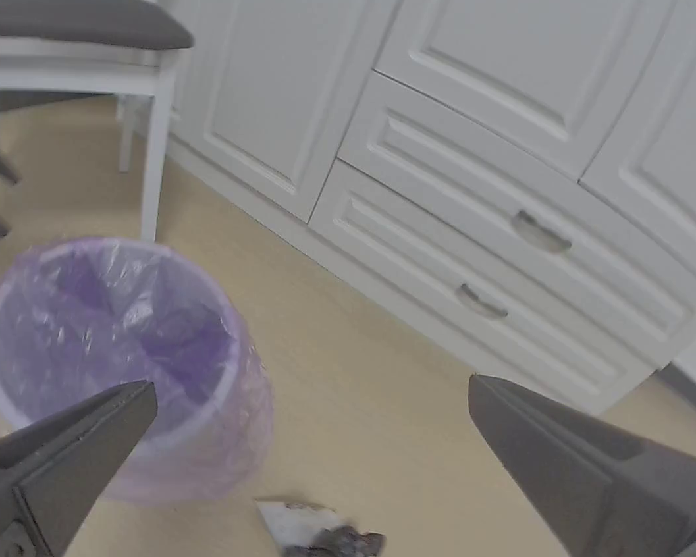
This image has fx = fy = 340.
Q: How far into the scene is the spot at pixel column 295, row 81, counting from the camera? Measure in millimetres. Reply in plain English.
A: Measured from the camera, the spot at pixel column 295, row 81 is 600 mm away.
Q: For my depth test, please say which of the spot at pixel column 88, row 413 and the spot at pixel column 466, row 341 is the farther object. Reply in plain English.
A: For the spot at pixel column 88, row 413 versus the spot at pixel column 466, row 341, the deeper object is the spot at pixel column 466, row 341.
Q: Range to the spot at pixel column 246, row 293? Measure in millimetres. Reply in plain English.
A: The depth at the spot at pixel column 246, row 293 is 662 mm.
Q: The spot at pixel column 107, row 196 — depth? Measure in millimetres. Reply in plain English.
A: The depth at the spot at pixel column 107, row 196 is 660 mm.
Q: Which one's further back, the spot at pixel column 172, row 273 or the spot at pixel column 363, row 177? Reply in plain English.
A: Of the spot at pixel column 172, row 273 and the spot at pixel column 363, row 177, the more remote from the camera is the spot at pixel column 363, row 177.
